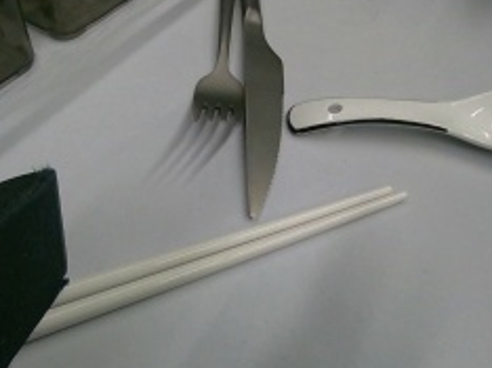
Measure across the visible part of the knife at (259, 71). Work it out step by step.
Real size ~ 1.9 cm
Edge pixels: (245, 72), (283, 71)
Size in the image = sqrt((283 - 245)**2 + (72 - 71)**2) = 38 px
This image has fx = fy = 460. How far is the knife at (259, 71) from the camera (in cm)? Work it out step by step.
Distance = focal length * real size / size in the image = 460 * 1.9 / 38 = 23.0 cm
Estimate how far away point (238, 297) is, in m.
0.153
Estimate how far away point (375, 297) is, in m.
0.157
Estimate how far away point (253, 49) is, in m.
0.233
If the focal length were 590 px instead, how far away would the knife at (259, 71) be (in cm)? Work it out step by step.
Distance = focal length * real size / size in the image = 590 * 1.9 / 38 = 29.5 cm
